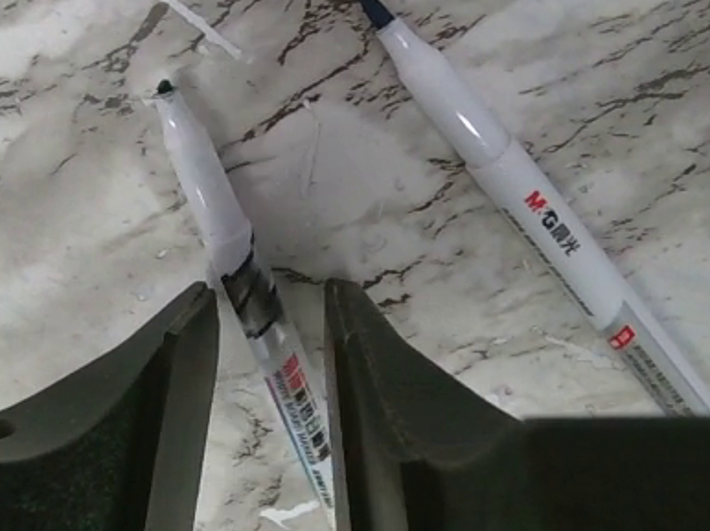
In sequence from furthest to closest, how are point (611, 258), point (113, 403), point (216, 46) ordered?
1. point (611, 258)
2. point (216, 46)
3. point (113, 403)

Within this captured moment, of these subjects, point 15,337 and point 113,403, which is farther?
point 15,337

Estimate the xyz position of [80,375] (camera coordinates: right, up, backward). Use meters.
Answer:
(-0.036, -0.014, -0.092)

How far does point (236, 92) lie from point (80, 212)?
42 mm

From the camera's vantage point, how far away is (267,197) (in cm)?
13.9

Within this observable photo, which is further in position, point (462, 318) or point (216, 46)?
point (462, 318)

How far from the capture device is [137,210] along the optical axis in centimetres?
14.1

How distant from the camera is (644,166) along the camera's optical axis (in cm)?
13.4

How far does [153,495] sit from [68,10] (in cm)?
8.1

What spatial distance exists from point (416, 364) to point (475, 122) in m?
0.045

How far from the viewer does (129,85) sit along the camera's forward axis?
126 millimetres

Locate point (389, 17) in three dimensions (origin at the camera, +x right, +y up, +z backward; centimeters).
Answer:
(0.5, 4.0, -11.4)

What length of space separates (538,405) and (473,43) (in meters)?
0.087

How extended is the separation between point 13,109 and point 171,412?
0.225 ft

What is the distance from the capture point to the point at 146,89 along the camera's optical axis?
0.126 metres

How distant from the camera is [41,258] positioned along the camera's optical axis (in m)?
0.148

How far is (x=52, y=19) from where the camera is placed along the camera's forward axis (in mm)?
119

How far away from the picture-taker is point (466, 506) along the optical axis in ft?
0.154

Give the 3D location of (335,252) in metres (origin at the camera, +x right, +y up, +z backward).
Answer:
(-0.004, 0.003, -0.146)

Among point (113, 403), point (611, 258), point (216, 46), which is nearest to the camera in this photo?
point (113, 403)

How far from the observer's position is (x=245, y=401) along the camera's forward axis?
0.171m

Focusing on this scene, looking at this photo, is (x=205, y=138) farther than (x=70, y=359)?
No

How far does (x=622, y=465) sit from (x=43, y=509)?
0.039 meters
